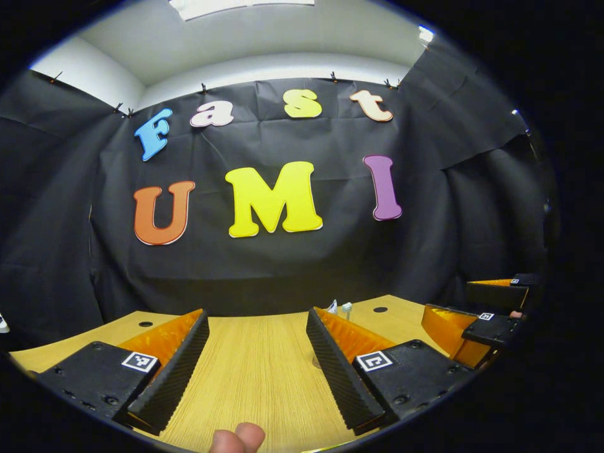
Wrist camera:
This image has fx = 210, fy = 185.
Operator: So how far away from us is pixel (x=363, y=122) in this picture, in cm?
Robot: ~61.7 cm
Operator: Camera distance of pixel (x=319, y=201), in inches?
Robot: ~22.7 in
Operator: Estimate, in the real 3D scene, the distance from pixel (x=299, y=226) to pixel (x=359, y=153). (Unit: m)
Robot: ~0.342 m
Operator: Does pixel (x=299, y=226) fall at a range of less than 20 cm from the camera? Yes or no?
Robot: No
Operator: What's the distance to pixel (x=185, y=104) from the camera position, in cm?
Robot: ~54.8 cm
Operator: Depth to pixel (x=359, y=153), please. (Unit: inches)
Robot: ~24.0 in
